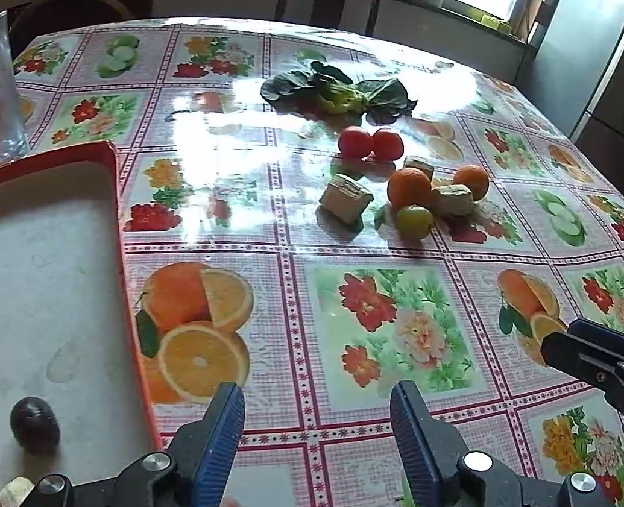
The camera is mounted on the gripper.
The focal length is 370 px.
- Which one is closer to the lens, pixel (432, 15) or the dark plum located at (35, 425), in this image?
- The dark plum located at (35, 425).
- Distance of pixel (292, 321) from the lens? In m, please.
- 0.205 m.
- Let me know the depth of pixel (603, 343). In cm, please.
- 16.2 cm.
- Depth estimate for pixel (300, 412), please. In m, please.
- 0.168 m.
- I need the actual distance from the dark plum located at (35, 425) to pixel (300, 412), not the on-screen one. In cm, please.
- 12.7 cm.
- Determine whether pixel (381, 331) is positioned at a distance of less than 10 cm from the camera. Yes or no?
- No.
